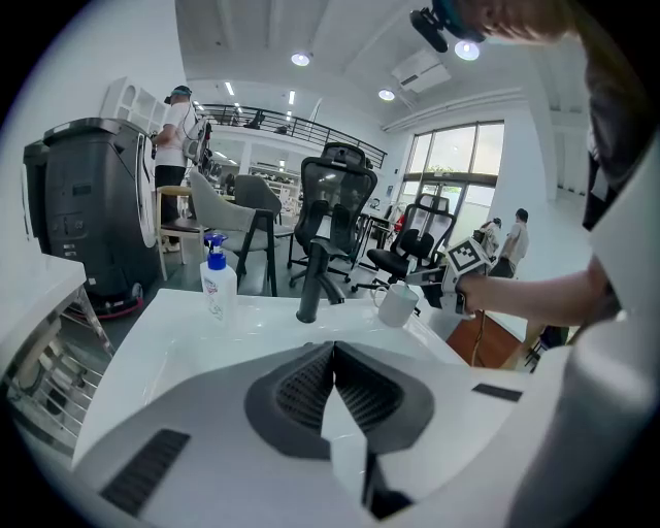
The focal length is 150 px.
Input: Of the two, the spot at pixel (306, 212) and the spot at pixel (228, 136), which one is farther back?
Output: spot at pixel (228, 136)
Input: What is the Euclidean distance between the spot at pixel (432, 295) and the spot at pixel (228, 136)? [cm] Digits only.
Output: 666.5
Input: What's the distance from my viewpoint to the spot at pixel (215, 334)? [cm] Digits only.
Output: 22.9
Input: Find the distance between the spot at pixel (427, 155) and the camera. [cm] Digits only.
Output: 406.6
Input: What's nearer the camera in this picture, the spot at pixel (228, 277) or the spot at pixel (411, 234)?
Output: spot at pixel (228, 277)
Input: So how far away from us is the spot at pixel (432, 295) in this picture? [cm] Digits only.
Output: 34.2
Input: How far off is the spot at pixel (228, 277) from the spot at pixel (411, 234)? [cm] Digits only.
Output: 160.4
